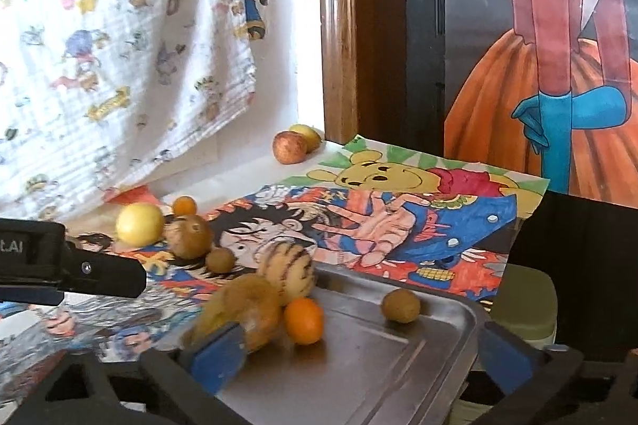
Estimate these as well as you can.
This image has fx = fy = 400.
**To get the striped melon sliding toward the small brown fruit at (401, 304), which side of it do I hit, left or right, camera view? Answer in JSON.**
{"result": "left"}

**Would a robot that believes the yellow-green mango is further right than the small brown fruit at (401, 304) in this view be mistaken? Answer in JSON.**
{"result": "yes"}

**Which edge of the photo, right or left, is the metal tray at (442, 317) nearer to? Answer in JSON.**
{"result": "right"}

